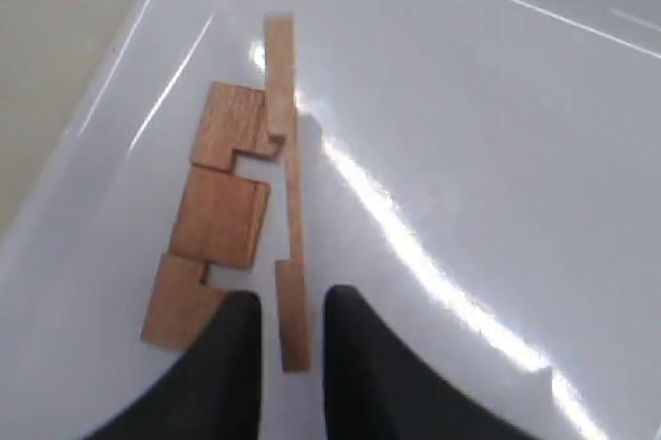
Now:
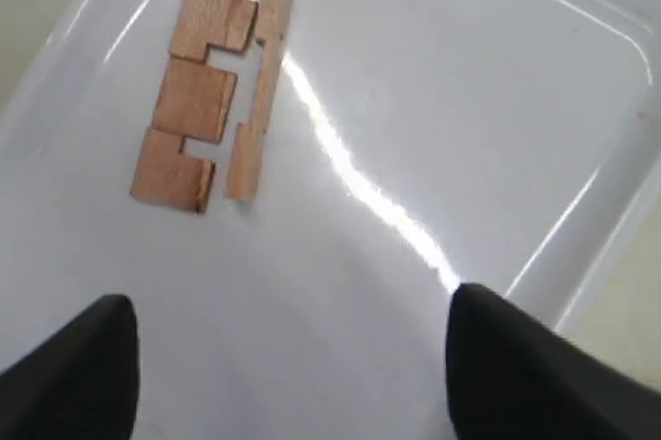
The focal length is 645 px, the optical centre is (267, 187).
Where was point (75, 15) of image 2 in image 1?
[81, 132]
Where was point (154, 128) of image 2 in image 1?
[171, 254]
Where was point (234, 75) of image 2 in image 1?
[265, 185]
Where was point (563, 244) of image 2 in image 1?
out of view
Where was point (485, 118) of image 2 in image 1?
[588, 211]
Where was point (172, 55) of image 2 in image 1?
[193, 163]
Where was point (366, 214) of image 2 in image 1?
[448, 344]
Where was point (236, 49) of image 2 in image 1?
[267, 154]
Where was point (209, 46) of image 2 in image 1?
[235, 152]
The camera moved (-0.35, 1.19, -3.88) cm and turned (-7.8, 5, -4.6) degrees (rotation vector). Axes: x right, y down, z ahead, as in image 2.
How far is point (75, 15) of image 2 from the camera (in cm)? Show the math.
In image 1: (81, 132)
Lens distortion: small
Without the rotation = (81, 132) rotated by (7.8, -5, 4.6) degrees = (22, 21)
Shift in x = 22 - 75 = -53 px
Pixels from centre = 22 - 267 = -245 px
Depth = (focal length * move right - pixels from centre * move ahead) / shift = (645 * (-0.35) - (-245) * (-3.88)) / (-53) = (-225.75 - 950.6) / (-53) = -1176.35 / (-53) = 22.2 cm
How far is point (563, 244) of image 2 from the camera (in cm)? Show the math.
In image 1: out of view, so can't triangulate
Depth by eye: about 21.4 cm
